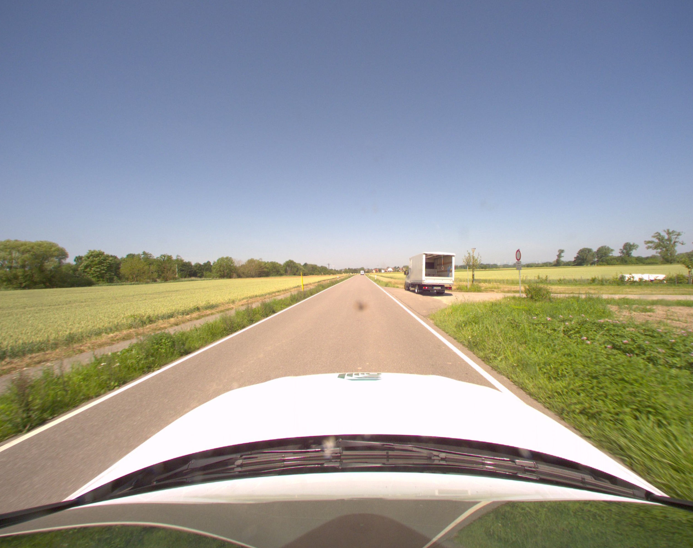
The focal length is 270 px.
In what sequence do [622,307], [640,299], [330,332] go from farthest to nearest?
[640,299], [622,307], [330,332]

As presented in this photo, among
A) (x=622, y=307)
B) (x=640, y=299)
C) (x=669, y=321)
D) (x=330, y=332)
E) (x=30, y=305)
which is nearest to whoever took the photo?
(x=330, y=332)

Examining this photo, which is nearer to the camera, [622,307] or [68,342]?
[68,342]

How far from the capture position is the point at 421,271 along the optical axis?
17949 mm

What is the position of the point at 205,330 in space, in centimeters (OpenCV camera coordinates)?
(-371, 147, 723)

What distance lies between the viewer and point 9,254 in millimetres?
76224

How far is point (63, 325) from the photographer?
10.2m

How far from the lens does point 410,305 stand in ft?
40.0

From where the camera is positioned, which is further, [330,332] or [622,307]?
[622,307]

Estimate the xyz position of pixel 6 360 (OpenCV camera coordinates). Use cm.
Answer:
(-829, 208, 689)

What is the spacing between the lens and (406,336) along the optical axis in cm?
635

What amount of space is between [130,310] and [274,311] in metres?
10.4

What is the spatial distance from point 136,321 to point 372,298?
10872mm

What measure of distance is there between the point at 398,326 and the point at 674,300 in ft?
52.8

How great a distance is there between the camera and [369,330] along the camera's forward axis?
23.0ft

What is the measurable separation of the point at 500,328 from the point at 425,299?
9820 millimetres

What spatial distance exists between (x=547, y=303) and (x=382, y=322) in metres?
7.77

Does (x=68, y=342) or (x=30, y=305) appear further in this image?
(x=30, y=305)

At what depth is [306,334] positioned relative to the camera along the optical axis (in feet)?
22.4

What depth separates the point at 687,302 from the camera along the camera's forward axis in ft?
40.6

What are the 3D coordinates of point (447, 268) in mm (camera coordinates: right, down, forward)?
(7076, -400, 18474)

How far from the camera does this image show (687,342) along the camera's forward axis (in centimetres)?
454

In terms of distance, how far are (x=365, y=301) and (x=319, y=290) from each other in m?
11.2
